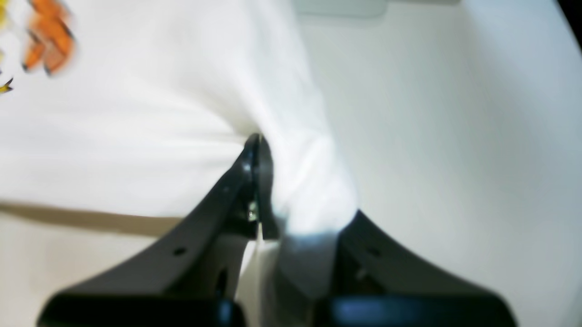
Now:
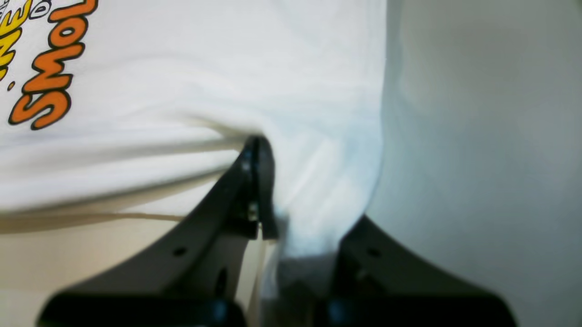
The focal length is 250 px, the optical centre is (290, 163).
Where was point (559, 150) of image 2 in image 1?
out of view
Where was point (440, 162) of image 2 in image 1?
out of view
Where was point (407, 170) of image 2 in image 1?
out of view
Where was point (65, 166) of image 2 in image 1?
out of view
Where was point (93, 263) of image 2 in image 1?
out of view
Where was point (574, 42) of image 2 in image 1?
out of view
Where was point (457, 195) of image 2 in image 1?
out of view
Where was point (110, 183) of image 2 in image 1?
out of view
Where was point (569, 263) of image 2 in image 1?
out of view
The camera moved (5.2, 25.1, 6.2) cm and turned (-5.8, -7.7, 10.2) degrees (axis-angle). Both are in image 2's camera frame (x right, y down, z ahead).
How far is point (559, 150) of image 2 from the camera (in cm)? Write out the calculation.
Match in image 1: out of view, so can't triangulate
Estimated depth ~ 14.7 cm
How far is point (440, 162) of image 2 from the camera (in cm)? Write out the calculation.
Match in image 1: out of view, so can't triangulate
Estimated depth ~ 15.5 cm
